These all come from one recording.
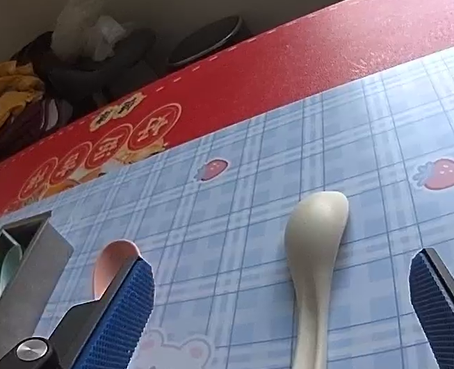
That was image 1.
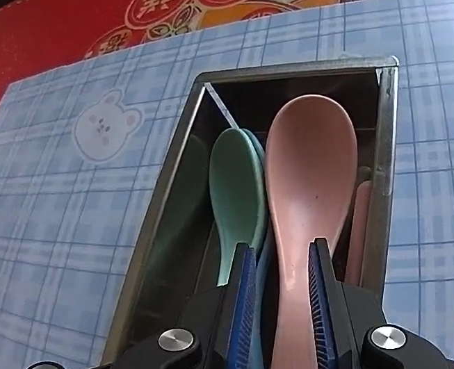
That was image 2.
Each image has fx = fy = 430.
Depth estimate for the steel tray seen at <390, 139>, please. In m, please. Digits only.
0.14
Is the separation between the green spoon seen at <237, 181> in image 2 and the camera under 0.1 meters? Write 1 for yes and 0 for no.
0
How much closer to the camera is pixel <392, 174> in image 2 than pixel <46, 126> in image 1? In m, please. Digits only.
0.82
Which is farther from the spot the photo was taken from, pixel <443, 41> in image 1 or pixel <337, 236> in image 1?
pixel <443, 41> in image 1
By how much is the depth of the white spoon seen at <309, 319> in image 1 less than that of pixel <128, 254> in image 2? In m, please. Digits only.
0.03
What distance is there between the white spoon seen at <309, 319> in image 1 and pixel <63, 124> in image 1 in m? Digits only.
0.96
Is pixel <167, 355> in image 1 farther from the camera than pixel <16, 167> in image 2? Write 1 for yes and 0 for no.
0
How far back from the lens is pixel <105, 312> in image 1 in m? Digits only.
0.09
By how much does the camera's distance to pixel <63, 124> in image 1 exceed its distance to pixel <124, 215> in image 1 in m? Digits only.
0.65
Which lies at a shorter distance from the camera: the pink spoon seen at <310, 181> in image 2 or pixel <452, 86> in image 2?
pink spoon seen at <310, 181> in image 2
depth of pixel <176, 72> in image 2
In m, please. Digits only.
0.28
